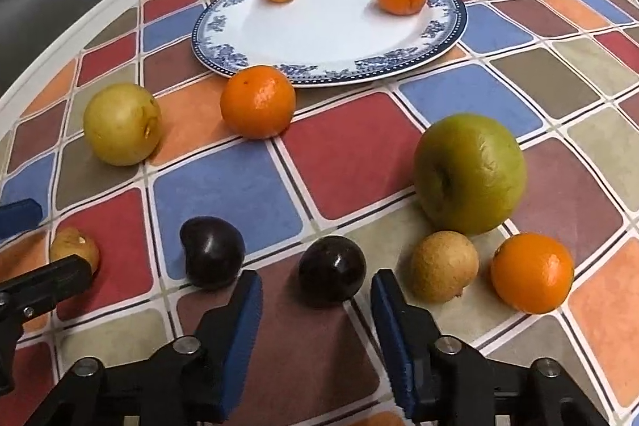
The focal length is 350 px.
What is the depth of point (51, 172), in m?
0.20
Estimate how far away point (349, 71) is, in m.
0.20
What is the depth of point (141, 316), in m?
0.14
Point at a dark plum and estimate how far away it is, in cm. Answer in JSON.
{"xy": [332, 269], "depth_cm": 12.2}
